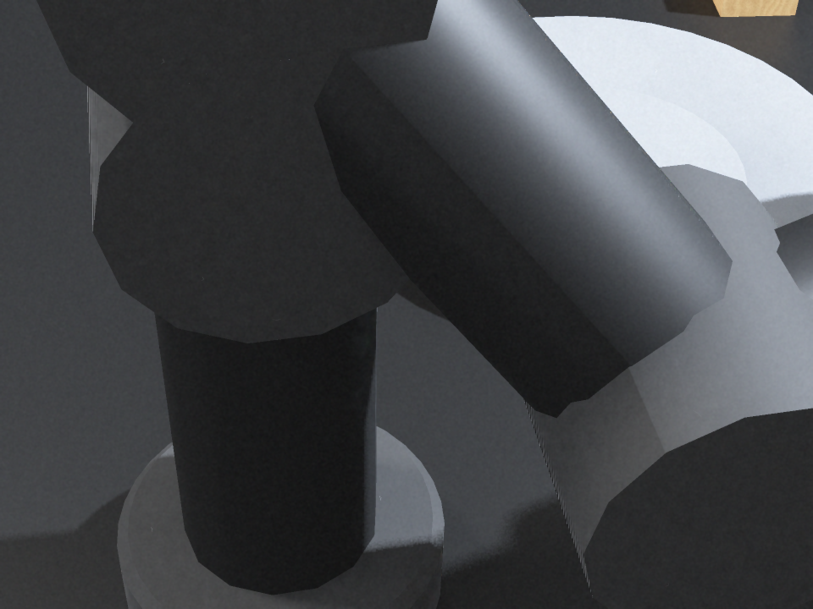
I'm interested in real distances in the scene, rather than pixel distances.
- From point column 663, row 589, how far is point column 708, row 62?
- about 43.3 centimetres
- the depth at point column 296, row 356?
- about 37.5 centimetres
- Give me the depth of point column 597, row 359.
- about 32.8 centimetres
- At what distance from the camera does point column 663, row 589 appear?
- about 34.4 centimetres
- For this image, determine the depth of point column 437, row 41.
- about 30.1 centimetres
